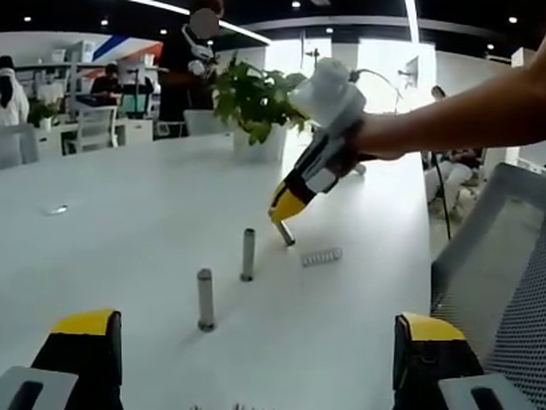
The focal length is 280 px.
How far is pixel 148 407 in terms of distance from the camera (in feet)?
0.460

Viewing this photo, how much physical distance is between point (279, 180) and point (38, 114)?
333.2 cm

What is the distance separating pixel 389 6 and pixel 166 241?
534.0 centimetres

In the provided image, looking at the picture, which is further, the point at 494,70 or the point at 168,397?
the point at 494,70

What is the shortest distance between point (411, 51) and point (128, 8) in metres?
5.413

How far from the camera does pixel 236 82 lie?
83.0 cm

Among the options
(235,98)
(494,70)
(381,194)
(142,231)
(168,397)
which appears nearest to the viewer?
(168,397)

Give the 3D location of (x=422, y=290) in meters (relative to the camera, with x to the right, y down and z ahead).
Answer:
(0.176, 0.103, 0.290)

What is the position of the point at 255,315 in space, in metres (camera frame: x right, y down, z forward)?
(-0.016, 0.104, 0.250)

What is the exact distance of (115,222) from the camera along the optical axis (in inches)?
16.05

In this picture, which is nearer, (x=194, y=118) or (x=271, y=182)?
(x=271, y=182)

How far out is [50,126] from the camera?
2.406m

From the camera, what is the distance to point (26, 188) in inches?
19.80

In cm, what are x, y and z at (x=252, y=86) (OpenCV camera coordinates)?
(-6.1, -37.0, 82.8)

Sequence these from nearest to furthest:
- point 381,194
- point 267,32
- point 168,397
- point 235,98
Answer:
point 168,397, point 381,194, point 235,98, point 267,32

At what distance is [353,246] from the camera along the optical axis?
1.297 feet

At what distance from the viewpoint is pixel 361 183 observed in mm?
752

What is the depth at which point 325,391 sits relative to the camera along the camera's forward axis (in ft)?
0.559

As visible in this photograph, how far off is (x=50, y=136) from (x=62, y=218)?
104.75 inches

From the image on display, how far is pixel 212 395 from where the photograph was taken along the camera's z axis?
16.1cm

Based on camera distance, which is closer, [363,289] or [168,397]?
[168,397]

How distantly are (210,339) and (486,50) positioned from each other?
584.0 cm

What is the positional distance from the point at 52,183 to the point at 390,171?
1048 millimetres
